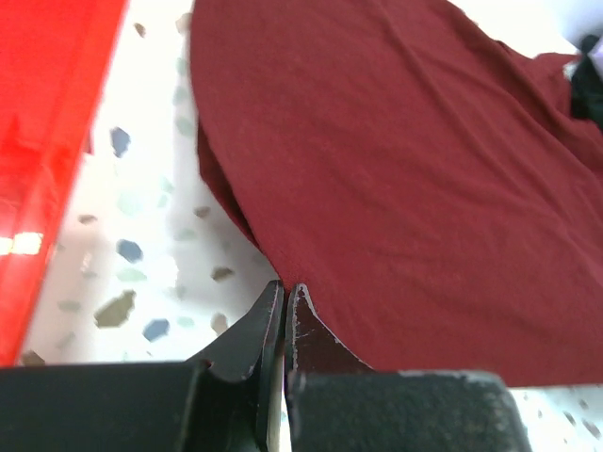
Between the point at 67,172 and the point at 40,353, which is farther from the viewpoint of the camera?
the point at 40,353

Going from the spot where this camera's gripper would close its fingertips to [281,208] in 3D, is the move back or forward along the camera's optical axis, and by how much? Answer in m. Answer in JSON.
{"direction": "forward", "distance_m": 0.110}

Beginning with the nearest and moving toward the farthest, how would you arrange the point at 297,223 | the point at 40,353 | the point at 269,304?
the point at 269,304 → the point at 40,353 → the point at 297,223

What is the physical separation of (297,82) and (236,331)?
262 mm

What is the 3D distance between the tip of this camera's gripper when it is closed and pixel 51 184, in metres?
0.106

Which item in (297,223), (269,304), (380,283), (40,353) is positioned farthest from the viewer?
(380,283)

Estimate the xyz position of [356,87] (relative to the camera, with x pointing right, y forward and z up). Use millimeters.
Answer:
(46, 342, 133)

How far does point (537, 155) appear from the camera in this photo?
0.465 meters

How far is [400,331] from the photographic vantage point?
0.287 m

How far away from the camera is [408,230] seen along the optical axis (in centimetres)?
32.5

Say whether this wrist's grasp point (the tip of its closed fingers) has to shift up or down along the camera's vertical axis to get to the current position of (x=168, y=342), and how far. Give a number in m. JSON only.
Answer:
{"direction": "down", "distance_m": 0.045}

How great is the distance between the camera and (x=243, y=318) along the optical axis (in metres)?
0.102

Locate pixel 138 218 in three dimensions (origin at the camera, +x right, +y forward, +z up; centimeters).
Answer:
(-10.7, 23.3, 0.6)

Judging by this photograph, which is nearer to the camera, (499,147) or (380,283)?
(380,283)

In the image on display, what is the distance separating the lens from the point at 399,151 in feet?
1.138

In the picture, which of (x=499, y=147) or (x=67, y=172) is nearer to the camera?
(x=67, y=172)

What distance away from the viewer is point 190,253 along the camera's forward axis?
0.795 ft

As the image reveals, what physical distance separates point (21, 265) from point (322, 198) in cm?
19.2

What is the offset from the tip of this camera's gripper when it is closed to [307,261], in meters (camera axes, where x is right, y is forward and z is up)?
(0.008, 0.105, 0.002)

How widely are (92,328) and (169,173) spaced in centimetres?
10.7

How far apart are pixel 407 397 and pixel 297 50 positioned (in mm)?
333

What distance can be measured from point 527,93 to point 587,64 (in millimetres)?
173

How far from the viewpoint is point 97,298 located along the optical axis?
8.33 inches

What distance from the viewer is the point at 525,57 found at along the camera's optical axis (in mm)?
508

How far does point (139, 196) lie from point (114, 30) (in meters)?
0.098

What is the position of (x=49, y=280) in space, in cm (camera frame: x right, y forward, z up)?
(-14.4, 20.3, -2.9)

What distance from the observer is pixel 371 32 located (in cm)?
37.5
